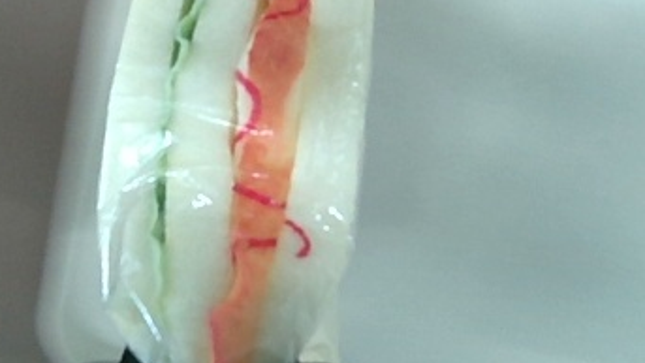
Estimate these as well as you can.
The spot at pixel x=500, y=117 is zero inches above the table.
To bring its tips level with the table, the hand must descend five inches.
